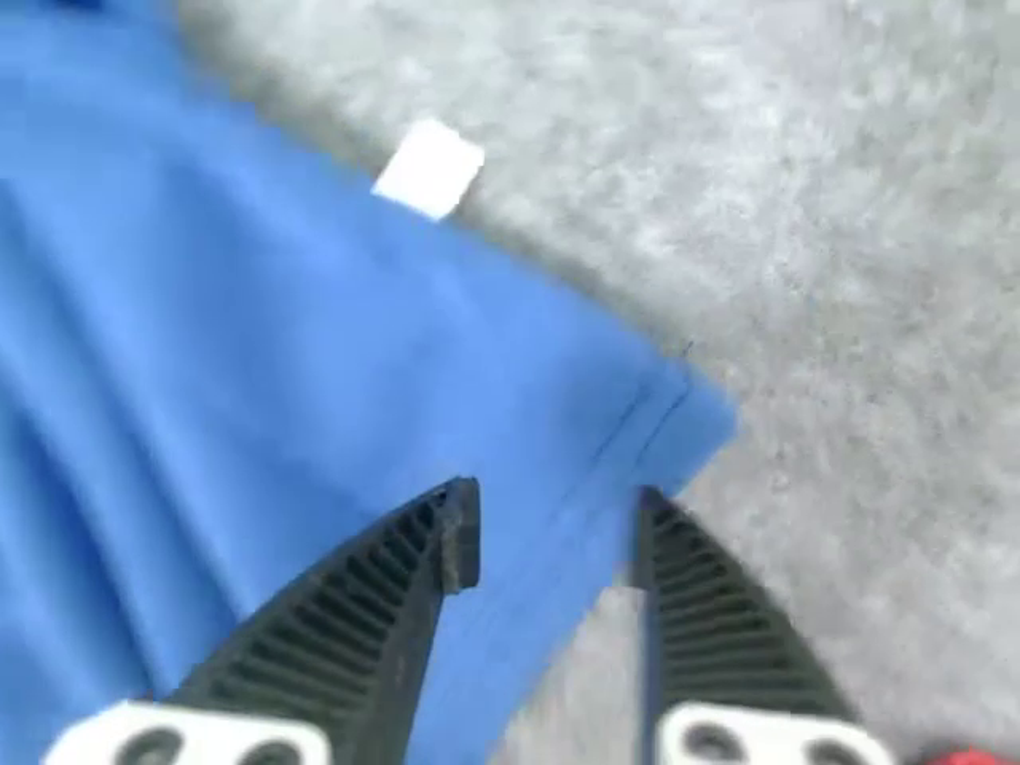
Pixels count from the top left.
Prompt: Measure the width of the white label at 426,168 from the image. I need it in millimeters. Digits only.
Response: 16

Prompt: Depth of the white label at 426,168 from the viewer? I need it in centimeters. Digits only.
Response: 14.1

